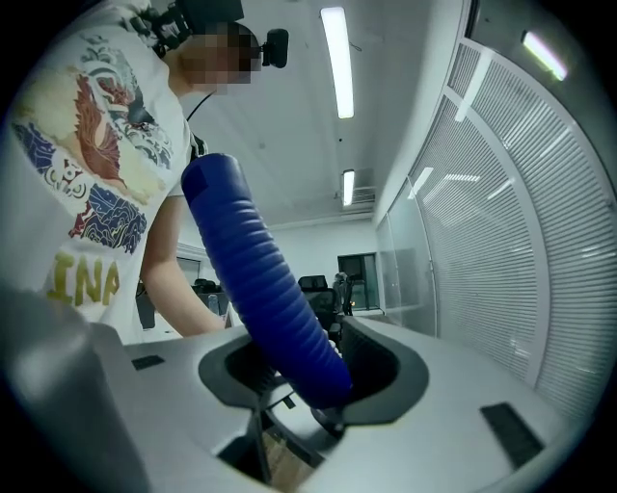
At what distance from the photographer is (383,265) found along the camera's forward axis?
3.72m

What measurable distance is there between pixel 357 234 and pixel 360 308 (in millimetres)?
2391

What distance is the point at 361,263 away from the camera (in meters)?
4.49

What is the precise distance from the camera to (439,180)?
1140 millimetres

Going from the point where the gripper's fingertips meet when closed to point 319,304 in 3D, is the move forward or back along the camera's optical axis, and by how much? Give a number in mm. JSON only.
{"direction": "forward", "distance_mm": 1446}

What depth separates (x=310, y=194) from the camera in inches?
163.15

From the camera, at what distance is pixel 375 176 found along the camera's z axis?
3.29 meters

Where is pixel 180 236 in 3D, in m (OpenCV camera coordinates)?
(-3.642, -0.281, 3.224)

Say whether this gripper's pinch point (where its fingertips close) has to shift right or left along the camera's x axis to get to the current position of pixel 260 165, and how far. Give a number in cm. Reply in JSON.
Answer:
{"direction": "left", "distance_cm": 113.6}

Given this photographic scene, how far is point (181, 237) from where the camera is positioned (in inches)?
128.13

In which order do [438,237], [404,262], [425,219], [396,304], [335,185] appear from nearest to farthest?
1. [438,237]
2. [425,219]
3. [404,262]
4. [396,304]
5. [335,185]

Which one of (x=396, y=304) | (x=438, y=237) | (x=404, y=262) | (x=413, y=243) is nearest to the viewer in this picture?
(x=438, y=237)

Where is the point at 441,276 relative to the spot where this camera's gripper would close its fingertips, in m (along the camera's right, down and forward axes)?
(1.453, 0.288, 1.183)

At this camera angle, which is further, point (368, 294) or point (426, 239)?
point (368, 294)

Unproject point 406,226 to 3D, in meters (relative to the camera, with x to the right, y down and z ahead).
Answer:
(1.545, -0.323, 2.120)

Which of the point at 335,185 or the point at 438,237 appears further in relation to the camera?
the point at 335,185

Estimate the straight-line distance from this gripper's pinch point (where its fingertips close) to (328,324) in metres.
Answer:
1.57

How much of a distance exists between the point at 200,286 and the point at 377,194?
4905mm

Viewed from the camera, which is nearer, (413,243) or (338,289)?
(413,243)

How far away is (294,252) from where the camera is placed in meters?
4.68

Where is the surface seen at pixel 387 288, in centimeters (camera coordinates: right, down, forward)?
(195.5, 109.2, 345.1)

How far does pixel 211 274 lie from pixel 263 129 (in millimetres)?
4648

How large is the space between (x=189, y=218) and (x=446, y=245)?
5537 millimetres

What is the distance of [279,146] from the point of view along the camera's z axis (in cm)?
253.5

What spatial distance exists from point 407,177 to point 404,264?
146.8cm

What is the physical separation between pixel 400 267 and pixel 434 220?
140.2 centimetres

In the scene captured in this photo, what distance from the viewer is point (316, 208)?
465.6 cm
